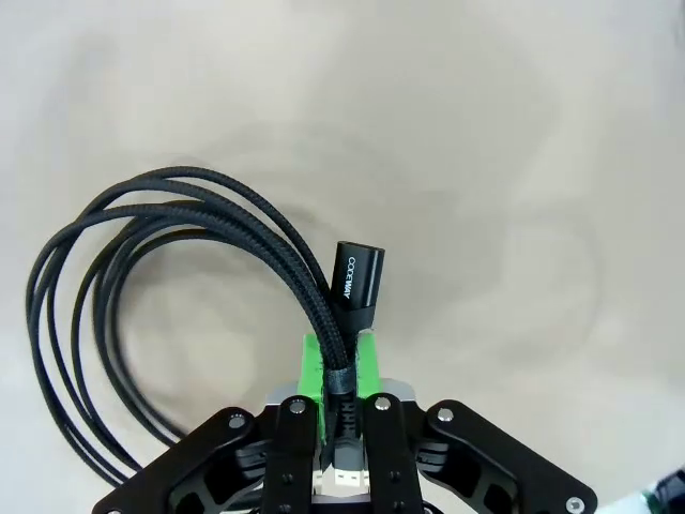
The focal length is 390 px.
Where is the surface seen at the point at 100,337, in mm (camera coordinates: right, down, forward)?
(-124, 38, 170)

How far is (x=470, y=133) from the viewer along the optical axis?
16.4 cm

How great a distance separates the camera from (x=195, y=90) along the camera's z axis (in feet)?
0.505

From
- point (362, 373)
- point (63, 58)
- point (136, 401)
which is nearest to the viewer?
point (362, 373)

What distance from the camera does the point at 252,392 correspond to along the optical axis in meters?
0.188

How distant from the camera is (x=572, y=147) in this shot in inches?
6.59

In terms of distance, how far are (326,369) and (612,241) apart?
0.558ft

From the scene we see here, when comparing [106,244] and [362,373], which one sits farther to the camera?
[106,244]

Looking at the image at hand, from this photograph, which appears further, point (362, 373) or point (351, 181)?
point (351, 181)

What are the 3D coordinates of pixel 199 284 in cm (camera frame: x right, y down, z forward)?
(-6.6, 0.9, 17.4)

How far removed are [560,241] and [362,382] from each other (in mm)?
131

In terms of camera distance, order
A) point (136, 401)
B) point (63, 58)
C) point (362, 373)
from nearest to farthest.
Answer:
point (362, 373) < point (63, 58) < point (136, 401)

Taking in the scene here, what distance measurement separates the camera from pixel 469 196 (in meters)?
0.171

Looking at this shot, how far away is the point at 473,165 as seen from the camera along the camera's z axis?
6.60 inches

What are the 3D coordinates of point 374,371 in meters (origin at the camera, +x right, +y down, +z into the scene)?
(0.011, 0.035, 0.123)

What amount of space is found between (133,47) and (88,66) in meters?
0.027

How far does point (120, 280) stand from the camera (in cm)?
16.9

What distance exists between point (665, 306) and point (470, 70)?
0.198 meters

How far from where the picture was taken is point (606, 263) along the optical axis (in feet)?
0.598

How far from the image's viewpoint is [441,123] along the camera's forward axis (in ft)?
0.534

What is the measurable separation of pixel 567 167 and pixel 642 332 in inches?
4.93

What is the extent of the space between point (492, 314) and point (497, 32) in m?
0.140

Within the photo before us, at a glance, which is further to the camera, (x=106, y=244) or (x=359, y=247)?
(x=106, y=244)
